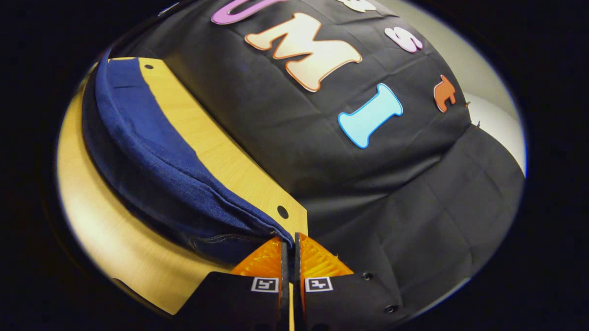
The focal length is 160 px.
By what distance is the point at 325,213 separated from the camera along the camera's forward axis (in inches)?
29.49

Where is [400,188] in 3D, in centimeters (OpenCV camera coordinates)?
(56.2, 14.0, 68.5)

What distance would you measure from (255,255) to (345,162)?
558 mm

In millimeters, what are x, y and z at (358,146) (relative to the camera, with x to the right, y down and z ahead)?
(242, -82, 554)

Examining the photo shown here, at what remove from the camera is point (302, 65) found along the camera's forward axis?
410 millimetres

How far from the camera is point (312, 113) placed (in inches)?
19.36

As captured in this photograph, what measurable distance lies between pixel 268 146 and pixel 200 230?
0.46 metres

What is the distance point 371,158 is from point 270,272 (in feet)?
2.02

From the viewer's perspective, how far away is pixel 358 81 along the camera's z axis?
0.44 metres

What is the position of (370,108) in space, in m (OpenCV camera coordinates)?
(0.277, -0.236, 0.487)

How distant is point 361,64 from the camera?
0.41m

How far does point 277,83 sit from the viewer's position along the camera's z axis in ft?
1.44

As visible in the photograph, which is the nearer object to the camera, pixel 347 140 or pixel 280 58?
pixel 280 58

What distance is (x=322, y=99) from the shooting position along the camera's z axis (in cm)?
47.1

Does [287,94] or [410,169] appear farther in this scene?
[410,169]

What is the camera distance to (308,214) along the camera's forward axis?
74.4 cm

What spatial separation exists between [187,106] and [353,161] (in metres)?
0.67

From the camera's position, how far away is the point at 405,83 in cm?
43.9

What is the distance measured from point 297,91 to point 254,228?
47.5 centimetres

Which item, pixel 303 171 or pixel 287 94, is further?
pixel 303 171

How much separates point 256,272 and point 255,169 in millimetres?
529
